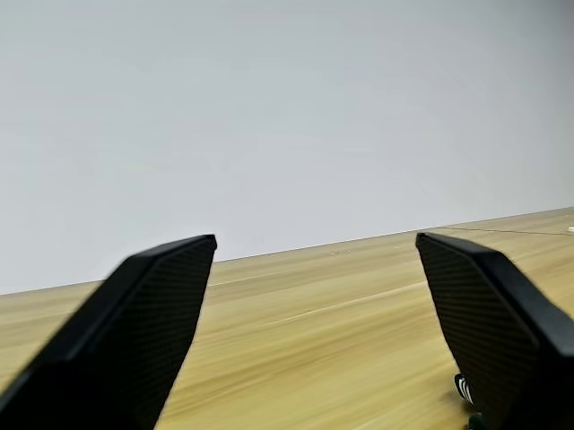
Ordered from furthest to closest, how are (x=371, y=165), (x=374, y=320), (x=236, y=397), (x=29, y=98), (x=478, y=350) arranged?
1. (x=371, y=165)
2. (x=29, y=98)
3. (x=374, y=320)
4. (x=236, y=397)
5. (x=478, y=350)

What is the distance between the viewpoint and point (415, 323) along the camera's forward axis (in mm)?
321

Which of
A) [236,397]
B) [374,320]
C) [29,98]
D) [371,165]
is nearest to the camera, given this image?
[236,397]

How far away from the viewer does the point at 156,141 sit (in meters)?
0.554

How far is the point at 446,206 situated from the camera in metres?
0.832

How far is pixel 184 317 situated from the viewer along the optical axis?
7.9 cm

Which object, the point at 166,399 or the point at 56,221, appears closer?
the point at 166,399

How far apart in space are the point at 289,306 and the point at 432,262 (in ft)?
1.039

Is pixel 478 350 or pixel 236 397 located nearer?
pixel 478 350

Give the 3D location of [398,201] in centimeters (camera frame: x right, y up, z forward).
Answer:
(30.1, 8.4, 77.8)

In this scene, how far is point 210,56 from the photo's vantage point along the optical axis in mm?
570

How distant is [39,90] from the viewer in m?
0.492

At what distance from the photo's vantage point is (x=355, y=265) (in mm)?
554

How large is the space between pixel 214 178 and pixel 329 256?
314 millimetres

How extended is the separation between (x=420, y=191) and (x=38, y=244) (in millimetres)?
911

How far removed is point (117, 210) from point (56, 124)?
18.5 centimetres

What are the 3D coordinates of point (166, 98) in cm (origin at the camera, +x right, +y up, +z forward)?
(-25.8, 26.9, 55.2)

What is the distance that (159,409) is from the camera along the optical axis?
0.225ft

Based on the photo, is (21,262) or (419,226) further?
(419,226)

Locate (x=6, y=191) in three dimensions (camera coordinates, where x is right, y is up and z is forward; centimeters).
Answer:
(-52.8, 7.2, 49.2)

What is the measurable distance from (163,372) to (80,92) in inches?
25.51

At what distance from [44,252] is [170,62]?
446 mm

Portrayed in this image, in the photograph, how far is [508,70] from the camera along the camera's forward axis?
0.862 metres
